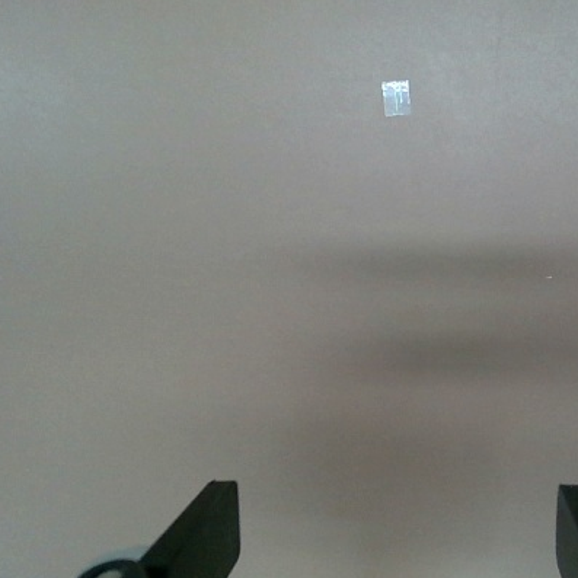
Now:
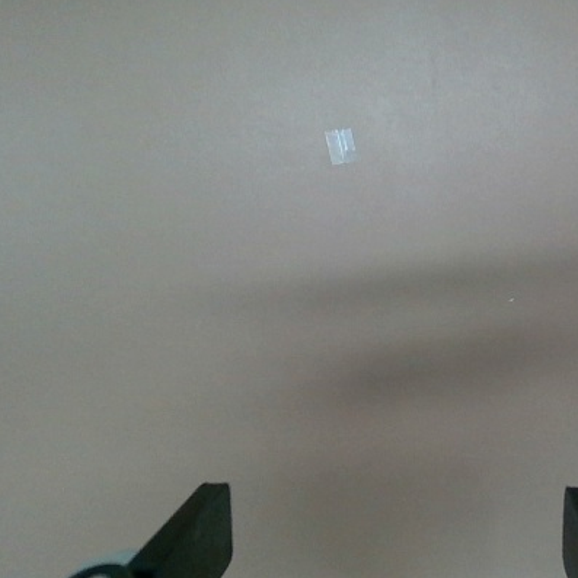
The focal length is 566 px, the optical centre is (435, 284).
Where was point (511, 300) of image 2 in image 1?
[550, 277]
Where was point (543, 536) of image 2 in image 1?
[551, 521]
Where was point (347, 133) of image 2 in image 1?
[404, 85]
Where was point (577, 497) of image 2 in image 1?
on the gripper
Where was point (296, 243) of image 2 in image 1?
[340, 192]
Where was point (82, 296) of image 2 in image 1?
[133, 218]
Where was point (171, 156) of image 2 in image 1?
[229, 90]
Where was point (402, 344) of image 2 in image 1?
[433, 307]
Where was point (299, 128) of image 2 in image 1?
[356, 75]
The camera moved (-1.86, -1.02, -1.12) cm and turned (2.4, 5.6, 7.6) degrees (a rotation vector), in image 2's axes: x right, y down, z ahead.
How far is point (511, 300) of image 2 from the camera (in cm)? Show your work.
Match in image 1: (550, 277)
Lens distortion: small
Without the rotation = (550, 277) rotated by (-2.4, -5.6, -7.6) degrees = (493, 289)
Disparity in x = 493 − 511 = -18 px
Pixels from centre = 493 − 435 = 58 px
Depth = (focal length × move right − pixels from centre × move ahead) ÷ disparity = (566 × (-1.86) − 58 × (-1.12)) ÷ (-18) = (-1052.76 − (-64.96)) ÷ (-18) = -987.8 ÷ (-18) = 54.9 cm
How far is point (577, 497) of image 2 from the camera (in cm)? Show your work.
Match in image 1: it moves with the camera, so can't triangulate
Depth ≈ 14.0 cm
